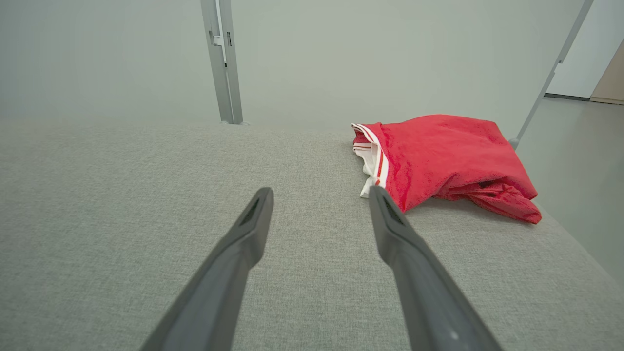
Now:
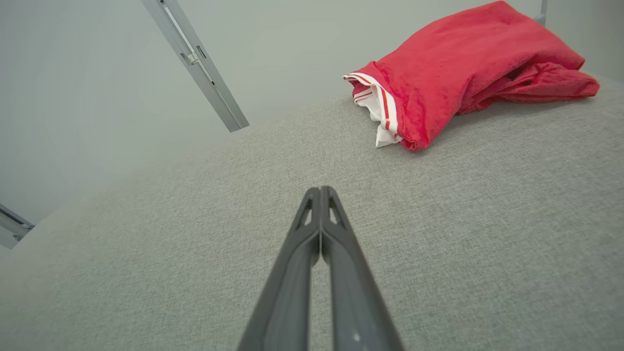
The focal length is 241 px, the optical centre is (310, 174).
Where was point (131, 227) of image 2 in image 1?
[94, 176]
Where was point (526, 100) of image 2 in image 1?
[486, 207]
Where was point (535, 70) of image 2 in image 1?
[501, 188]
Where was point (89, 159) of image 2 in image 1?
[63, 83]
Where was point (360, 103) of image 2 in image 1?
[357, 152]
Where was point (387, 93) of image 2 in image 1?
[384, 155]
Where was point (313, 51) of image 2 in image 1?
[327, 85]
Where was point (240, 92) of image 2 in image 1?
[247, 89]
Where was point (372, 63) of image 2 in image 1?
[379, 124]
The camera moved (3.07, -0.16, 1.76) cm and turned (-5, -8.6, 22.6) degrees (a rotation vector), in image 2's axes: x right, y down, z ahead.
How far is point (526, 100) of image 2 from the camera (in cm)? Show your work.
Match in image 1: (486, 207)
Lens distortion: too large to triangulate
Depth by eye ≈ 22.9 cm
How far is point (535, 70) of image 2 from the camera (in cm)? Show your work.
Match in image 1: (501, 188)
Lens distortion: too large to triangulate
Depth by eye ≈ 20.8 cm
